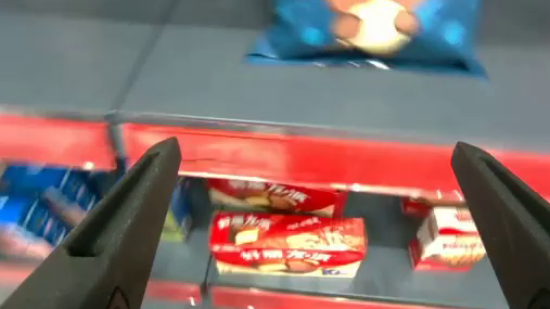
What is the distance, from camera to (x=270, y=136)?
0.269 metres

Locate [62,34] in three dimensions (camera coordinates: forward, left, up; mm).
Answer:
(349, 202, 115)

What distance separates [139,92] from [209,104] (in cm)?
6.2

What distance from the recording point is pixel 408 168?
0.860 ft

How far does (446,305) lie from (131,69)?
0.537 m

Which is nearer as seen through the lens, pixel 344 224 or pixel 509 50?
pixel 509 50

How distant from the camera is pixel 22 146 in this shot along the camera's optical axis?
0.988ft

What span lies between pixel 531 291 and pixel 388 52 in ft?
0.875

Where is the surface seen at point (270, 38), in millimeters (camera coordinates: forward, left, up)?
(321, 4, 104)

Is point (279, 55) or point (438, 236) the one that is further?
point (438, 236)

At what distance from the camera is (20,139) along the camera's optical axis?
0.297 meters

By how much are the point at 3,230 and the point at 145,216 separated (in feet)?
1.877

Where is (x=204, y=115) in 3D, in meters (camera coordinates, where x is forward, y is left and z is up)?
(0.281, 0.055, 0.030)

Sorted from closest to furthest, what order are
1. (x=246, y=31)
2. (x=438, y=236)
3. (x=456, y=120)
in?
(x=456, y=120) < (x=246, y=31) < (x=438, y=236)

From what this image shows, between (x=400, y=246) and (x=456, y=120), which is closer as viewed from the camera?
(x=456, y=120)

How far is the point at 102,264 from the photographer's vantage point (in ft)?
0.245

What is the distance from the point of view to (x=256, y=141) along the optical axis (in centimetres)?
27.0

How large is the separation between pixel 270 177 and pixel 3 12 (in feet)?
1.069

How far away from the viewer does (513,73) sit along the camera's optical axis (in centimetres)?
30.3

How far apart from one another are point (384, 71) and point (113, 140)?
0.233 metres

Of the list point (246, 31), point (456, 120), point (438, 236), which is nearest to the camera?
point (456, 120)

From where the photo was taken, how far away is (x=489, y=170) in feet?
0.327

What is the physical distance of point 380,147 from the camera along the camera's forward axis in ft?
0.843
